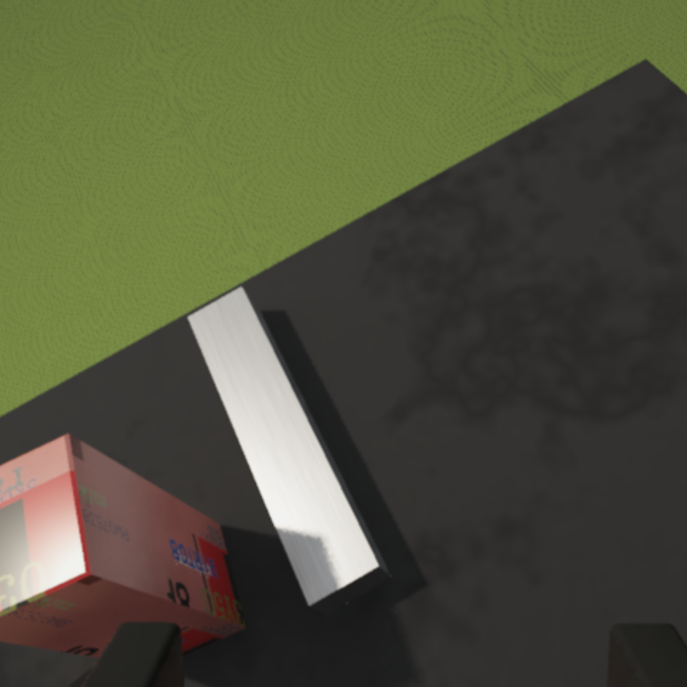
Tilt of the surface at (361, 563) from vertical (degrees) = 89
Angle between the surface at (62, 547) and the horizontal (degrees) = 0
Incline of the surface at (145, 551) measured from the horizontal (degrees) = 90
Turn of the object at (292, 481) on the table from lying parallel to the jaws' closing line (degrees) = 63
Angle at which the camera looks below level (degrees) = 57
